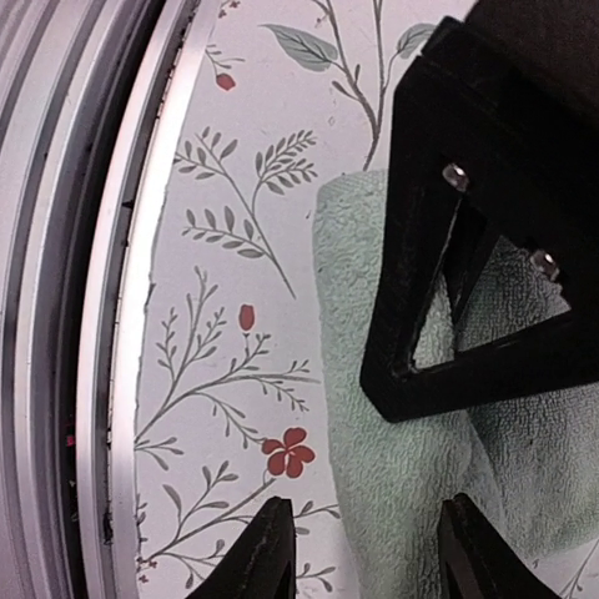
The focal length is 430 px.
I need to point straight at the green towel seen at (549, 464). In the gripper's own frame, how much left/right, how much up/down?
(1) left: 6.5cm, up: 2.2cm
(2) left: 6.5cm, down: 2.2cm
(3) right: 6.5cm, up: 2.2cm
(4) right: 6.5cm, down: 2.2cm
(4) right: 6.5cm, down: 2.2cm
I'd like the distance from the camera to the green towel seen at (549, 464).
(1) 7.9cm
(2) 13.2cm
(2) 13.2cm
